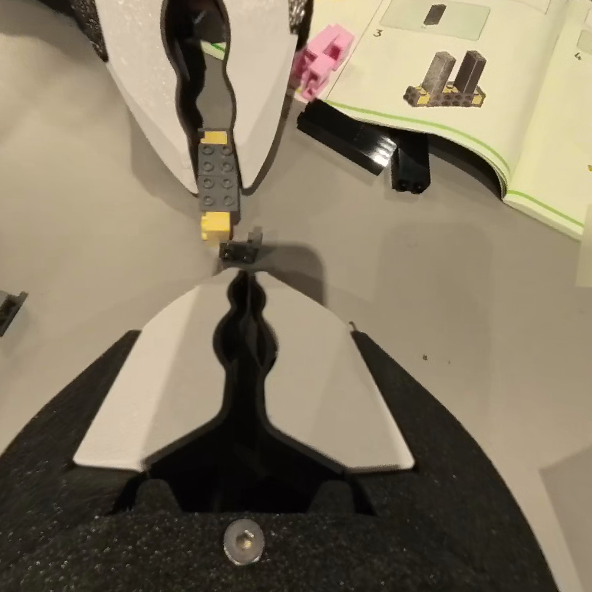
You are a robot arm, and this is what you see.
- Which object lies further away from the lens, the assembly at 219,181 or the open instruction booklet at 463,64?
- the open instruction booklet
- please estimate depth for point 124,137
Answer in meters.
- about 0.158 m
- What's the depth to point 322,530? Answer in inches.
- about 2.0 in
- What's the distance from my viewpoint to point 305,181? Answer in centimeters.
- about 17.4 cm
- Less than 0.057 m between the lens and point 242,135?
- no
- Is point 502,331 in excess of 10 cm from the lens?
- yes
